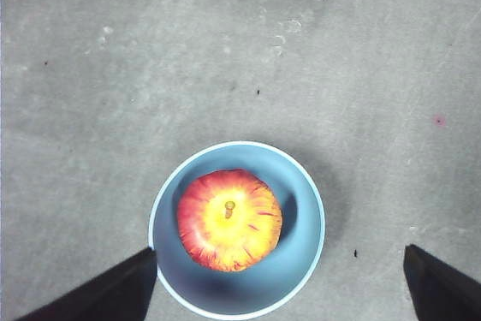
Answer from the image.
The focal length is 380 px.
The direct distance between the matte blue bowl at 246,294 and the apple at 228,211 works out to 0.060 meters.
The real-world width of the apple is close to 0.068 meters.
